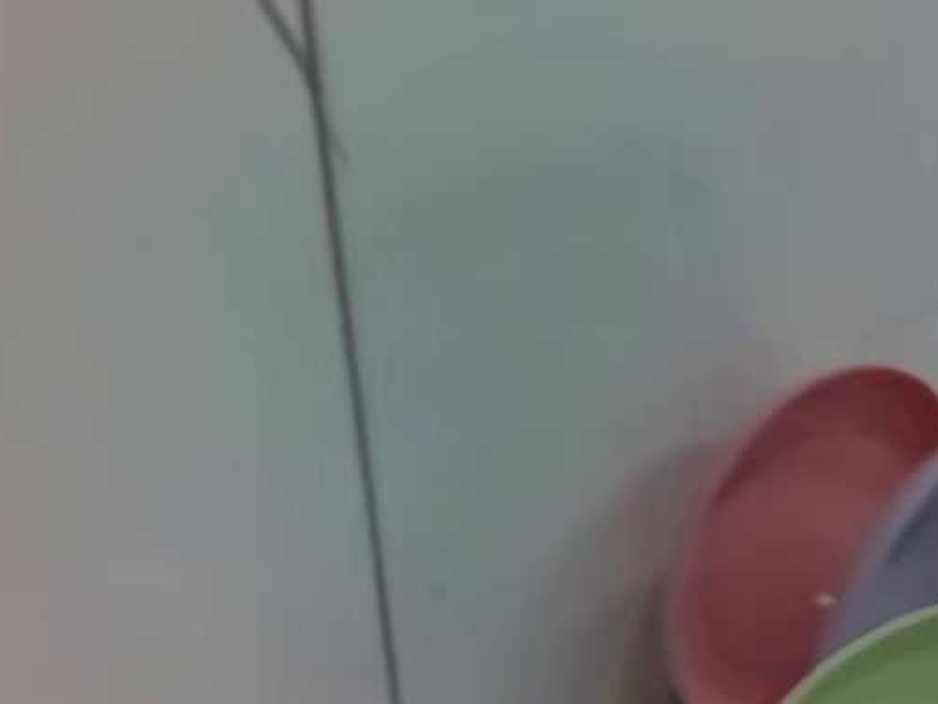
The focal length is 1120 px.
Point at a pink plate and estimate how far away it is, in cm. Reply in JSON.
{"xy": [805, 481], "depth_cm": 54.6}
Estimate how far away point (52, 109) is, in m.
0.34
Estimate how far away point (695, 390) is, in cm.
54.5
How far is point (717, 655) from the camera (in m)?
0.53
